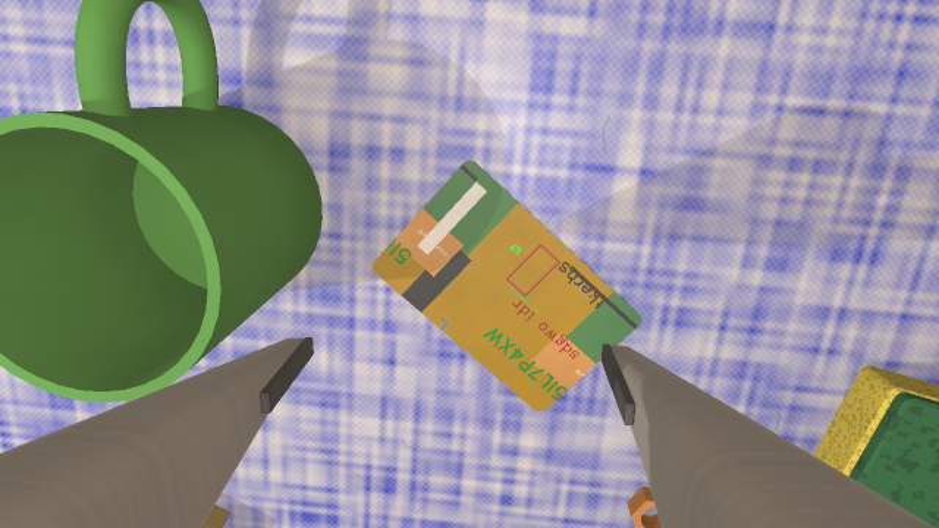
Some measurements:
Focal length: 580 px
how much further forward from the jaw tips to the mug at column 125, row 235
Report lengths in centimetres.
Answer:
About 6.4 cm.
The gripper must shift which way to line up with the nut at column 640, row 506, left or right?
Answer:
Right, judging by the image.
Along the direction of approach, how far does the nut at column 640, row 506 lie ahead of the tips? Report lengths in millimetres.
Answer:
I'd say 69 mm.
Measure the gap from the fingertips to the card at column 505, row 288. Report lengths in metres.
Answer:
0.078 m, roughly.
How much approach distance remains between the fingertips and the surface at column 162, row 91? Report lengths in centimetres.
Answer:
About 7.7 cm, forward only.
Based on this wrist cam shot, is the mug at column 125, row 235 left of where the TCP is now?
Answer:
Yes
